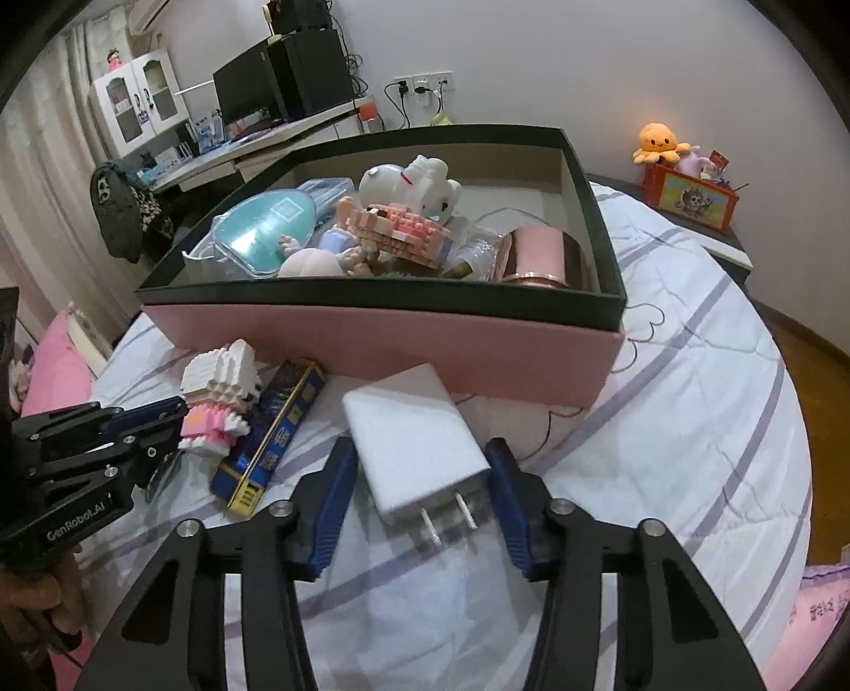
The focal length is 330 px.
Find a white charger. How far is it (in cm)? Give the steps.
Position in the image: (420, 454)
Endpoints: (367, 476), (473, 437)
Span in pixels = sqrt((473 - 367)^2 + (476 - 437)^2) = 113 px
True span: about 3.8 cm
Distance from the camera = focal length * true span / span in pixels = 330 * 3.8 / 113 = 11.1 cm
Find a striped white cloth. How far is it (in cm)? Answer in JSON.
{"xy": [695, 437], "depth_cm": 10.2}
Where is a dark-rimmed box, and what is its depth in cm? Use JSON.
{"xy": [494, 339], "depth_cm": 10.8}
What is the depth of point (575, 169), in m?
0.162
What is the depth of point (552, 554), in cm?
6.4
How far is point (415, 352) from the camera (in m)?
0.126
